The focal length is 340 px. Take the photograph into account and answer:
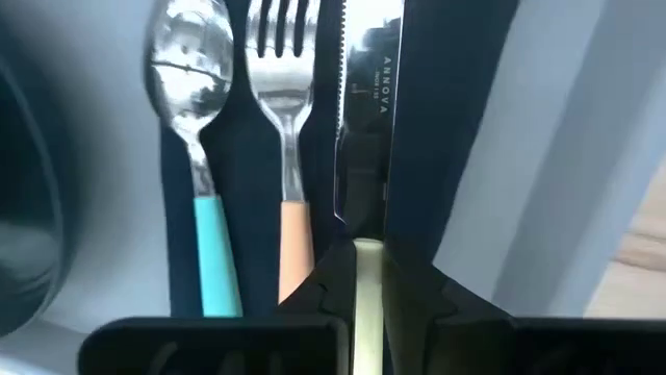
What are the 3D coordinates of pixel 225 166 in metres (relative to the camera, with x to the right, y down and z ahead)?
(-0.046, -0.010, 0.143)

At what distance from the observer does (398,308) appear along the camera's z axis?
78 mm

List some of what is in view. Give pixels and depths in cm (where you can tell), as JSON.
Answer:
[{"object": "peach-handled fork", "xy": [283, 115], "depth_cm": 12.4}, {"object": "dark navy napkin", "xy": [457, 124], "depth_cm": 11.8}, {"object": "teal-handled spoon", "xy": [193, 124], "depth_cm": 13.7}, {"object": "knife", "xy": [366, 94]}]

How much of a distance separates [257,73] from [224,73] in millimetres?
16

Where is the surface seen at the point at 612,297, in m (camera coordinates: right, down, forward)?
(0.101, 0.039, 0.122)

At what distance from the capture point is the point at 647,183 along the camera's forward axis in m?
0.107

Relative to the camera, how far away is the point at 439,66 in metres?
0.113

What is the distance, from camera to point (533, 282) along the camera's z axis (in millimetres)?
124

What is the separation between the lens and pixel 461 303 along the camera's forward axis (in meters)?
0.063

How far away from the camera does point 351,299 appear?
66mm

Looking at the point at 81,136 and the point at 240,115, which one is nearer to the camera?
the point at 240,115

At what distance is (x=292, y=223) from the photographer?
13.0 centimetres

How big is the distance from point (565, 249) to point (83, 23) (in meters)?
0.210

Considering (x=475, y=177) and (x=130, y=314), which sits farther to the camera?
(x=130, y=314)

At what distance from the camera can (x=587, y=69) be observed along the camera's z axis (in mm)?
107

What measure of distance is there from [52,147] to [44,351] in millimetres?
120

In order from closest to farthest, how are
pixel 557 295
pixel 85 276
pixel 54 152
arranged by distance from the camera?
pixel 557 295, pixel 54 152, pixel 85 276

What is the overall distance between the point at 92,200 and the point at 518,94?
19.8 centimetres
